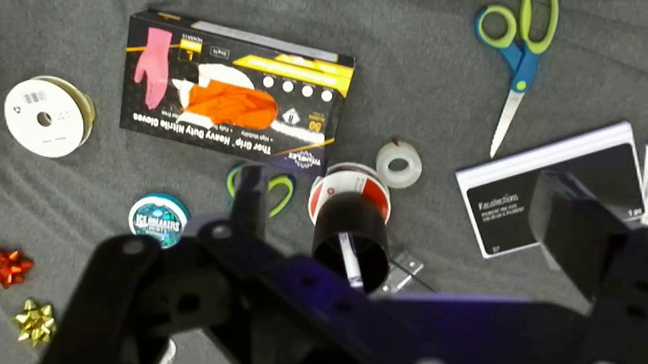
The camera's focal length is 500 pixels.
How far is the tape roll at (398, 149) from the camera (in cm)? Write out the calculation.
True span ≈ 5.8 cm
Edges: (386, 145), (410, 185)
Span in pixels = √((410 − 386)² + (185 − 145)²) = 47 px
Depth = focal length × true span / span in pixels = 500 × 5.8 / 47 = 61.7 cm
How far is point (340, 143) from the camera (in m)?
0.615
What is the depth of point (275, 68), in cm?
52.6
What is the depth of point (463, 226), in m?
0.632
